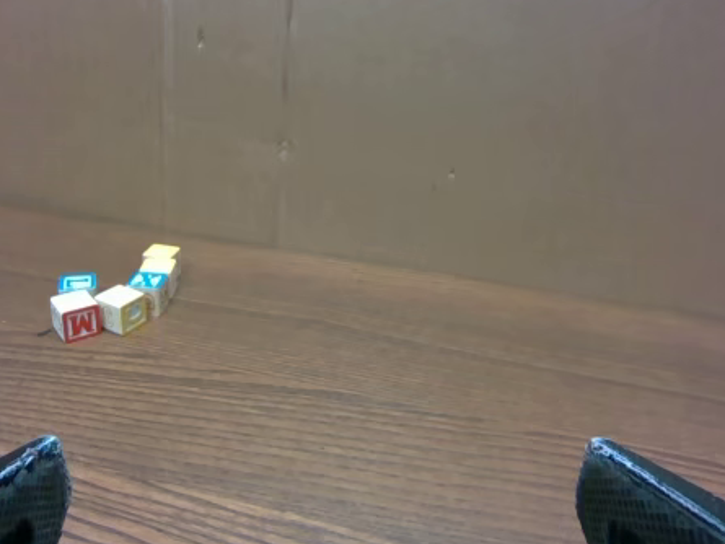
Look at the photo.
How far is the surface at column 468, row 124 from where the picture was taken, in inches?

22.3 inches.

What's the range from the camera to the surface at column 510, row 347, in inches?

The depth is 19.7 inches.

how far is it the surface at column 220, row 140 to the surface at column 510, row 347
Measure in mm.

Straight line: 389 millimeters.

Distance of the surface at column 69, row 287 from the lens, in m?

Roughly 0.441 meters.

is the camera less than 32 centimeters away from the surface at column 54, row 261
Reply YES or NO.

NO

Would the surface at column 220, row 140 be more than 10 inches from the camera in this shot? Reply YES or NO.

YES

